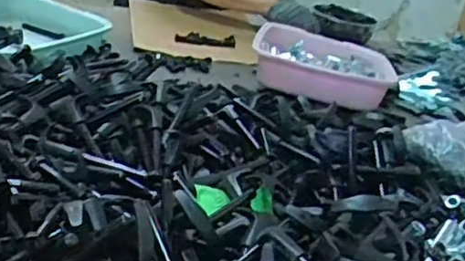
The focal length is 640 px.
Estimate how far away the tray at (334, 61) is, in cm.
111.3
